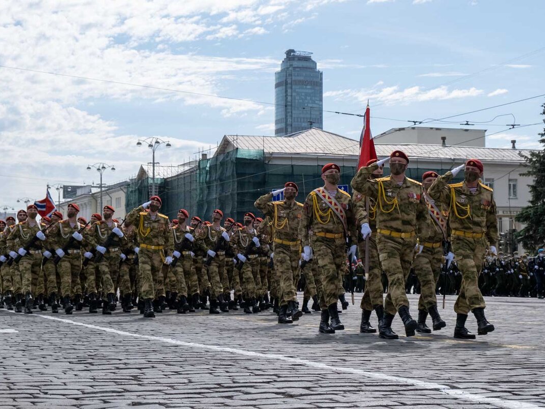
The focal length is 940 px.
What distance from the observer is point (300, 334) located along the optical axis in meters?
11.4

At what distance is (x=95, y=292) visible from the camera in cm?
1724

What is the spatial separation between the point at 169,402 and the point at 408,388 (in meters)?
1.59

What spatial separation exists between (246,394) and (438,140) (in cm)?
7551

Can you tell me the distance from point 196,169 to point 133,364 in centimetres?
6132

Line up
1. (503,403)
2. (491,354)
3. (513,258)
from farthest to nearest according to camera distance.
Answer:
(513,258)
(491,354)
(503,403)

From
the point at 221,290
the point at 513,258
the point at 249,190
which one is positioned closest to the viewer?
the point at 221,290

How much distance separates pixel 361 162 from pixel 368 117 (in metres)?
0.91

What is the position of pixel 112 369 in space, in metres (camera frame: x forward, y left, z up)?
(7.48, 1.27, -1.31)

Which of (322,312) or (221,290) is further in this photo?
(221,290)

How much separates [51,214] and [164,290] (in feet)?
9.76

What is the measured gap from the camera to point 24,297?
17291 mm

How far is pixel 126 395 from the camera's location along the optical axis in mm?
6043

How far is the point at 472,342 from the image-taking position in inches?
393

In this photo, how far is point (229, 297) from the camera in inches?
731

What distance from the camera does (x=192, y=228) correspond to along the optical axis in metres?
18.7

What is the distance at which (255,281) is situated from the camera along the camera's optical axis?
18.0 metres

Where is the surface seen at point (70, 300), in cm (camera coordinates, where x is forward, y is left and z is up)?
(1686, 362, -172)

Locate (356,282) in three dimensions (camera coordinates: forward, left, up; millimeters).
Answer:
(37748, -3344, -3130)

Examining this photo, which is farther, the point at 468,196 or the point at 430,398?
the point at 468,196

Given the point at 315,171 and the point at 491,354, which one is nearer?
the point at 491,354

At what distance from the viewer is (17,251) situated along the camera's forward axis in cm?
1755

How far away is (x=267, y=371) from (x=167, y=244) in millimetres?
8891
